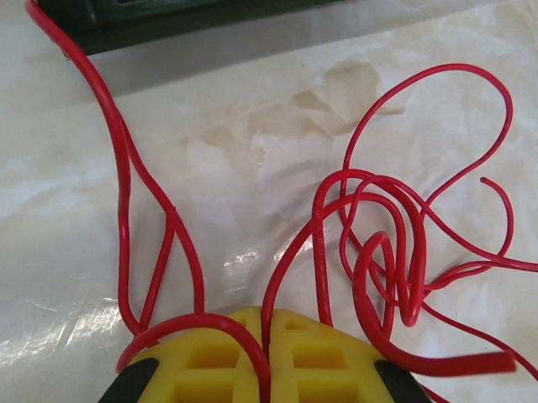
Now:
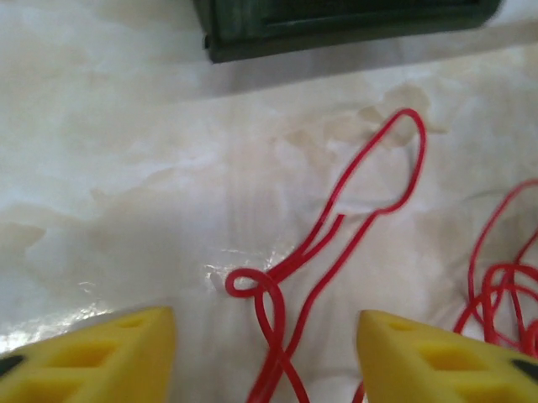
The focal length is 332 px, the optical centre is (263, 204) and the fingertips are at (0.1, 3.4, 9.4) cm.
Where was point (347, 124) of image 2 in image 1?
[277, 114]
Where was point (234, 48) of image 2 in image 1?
[92, 35]
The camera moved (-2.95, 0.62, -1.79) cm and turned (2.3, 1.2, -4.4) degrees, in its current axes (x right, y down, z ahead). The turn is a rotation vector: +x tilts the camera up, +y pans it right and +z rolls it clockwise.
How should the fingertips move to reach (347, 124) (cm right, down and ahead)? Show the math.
In image 1: (277, 114)
Lens distortion: small
With the camera's turn undone = (277, 114) rotated by (-2.3, -1.2, 4.4) degrees = (276, 129)
Shift in x = 276 - 347 = -71 px
Pixels from centre = 276 - 263 = 13 px
Depth = (focal length * move right - pixels from centre * move ahead) / shift = (332 * (-2.95) - 13 * (-1.79)) / (-71) = (-979.4 - (-23.27)) / (-71) = -956.13 / (-71) = 13.5 cm
Right of the camera = (x - centre x) * depth / focal length = (347 - 263) * 13.5 / 332 = 3.4 cm
Down from the camera = (y - centre y) * depth / focal length = (124 - 204) * 13.5 / 332 = -3.3 cm
Offset = (right, down, depth) - fingertips = (3.4, -3.3, 13.5) - (0.1, 3.4, 9.4) = (3.3, -6.7, 4.1) cm
Between the fingers? no
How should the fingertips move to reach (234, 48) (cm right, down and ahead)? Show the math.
In image 1: (92, 35)
Lens distortion: small
With the camera's turn undone = (92, 35) rotated by (-2.3, -1.2, 4.4) degrees = (100, 37)
Shift in x = 100 - 234 = -134 px
Pixels from centre = 100 - 263 = -163 px
Depth = (focal length * move right - pixels from centre * move ahead) / shift = (332 * (-2.95) - (-163) * (-1.79)) / (-134) = (-979.4 - 291.77) / (-134) = -1271.17 / (-134) = 9.5 cm
Right of the camera = (x - centre x) * depth / focal length = (234 - 263) * 9.5 / 332 = -0.8 cm
Down from the camera = (y - centre y) * depth / focal length = (48 - 204) * 9.5 / 332 = -4.5 cm
Offset = (right, down, depth) - fingertips = (-0.8, -4.5, 9.5) - (0.1, 3.4, 9.4) = (-0.9, -7.9, 0.1) cm
Between the fingers? no
